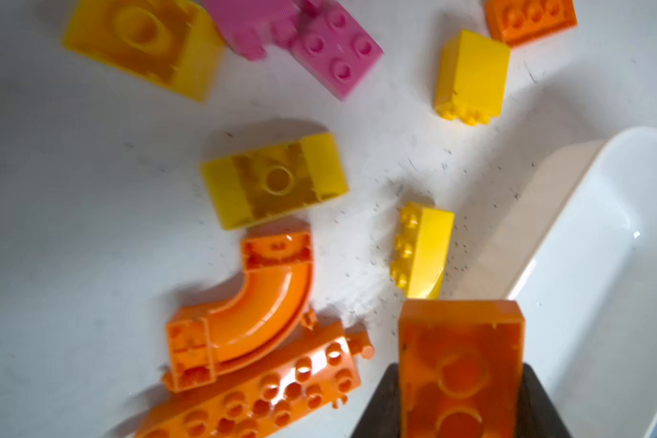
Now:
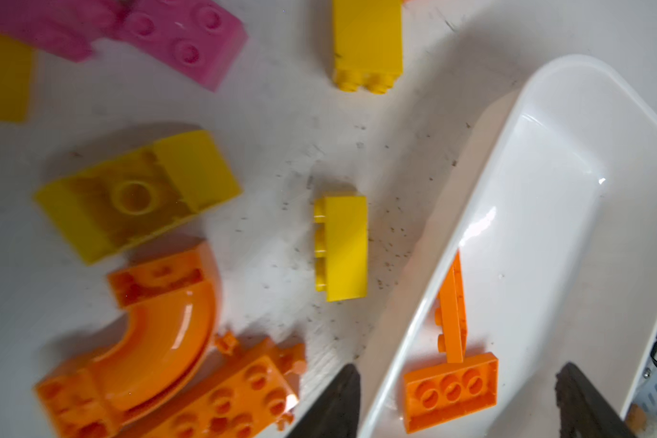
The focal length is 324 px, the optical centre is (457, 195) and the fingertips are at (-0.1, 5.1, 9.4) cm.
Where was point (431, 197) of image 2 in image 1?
[493, 222]
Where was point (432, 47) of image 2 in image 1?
[515, 93]
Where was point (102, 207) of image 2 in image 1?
[251, 184]
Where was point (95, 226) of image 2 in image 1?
[245, 199]
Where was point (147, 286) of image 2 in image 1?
[265, 256]
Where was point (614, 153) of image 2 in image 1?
[655, 214]
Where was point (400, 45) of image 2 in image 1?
[503, 92]
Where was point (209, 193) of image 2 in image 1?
[330, 187]
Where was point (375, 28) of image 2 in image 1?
[486, 75]
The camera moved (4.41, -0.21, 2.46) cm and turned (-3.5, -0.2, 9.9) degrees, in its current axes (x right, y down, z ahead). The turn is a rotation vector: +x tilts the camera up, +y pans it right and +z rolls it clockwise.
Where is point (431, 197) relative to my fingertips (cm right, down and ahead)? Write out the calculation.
Match in image 1: (493, 222)
Lens distortion: small
With the camera's turn undone = (493, 222) rotated by (3.5, 0.2, -9.9) degrees = (496, 196)
Disparity in x = 496 - 431 = 65 px
Pixels from centre = 496 - 457 = 39 px
Depth = (focal length × move right - pixels from centre × move ahead) / disparity = (324 × 4.41 - 39 × 2.46) / 65 = (1428.84 - 95.94) / 65 = 1332.9 / 65 = 20.5 cm
Right of the camera = (x - centre x) × depth / focal length = (431 - 457) × 20.5 / 324 = -1.6 cm
Down from the camera = (y - centre y) × depth / focal length = (197 - 195) × 20.5 / 324 = 0.1 cm
Offset = (right, down, depth) - fingertips = (-1.6, 0.1, 20.5) - (-0.1, 5.1, 9.4) = (-1.5, -5.0, 11.1) cm
Is that point where the fingertips would close? no
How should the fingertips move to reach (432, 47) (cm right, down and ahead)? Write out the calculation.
Match in image 1: (515, 93)
Lens distortion: small
With the camera's turn undone = (515, 93) rotated by (3.5, 0.2, -9.9) degrees = (497, 62)
Disparity in x = 497 - 432 = 65 px
Pixels from centre = 497 - 457 = 40 px
Depth = (focal length × move right - pixels from centre × move ahead) / disparity = (324 × 4.41 - 40 × 2.46) / 65 = (1428.84 - 98.4) / 65 = 1330.44 / 65 = 20.5 cm
Right of the camera ≈ -1.6 cm
Down from the camera ≈ -8.7 cm
Offset = (right, down, depth) - fingertips = (-1.6, -8.7, 20.5) - (-0.1, 5.1, 9.4) = (-1.5, -13.8, 11.1) cm
Is that point where the fingertips would close? no
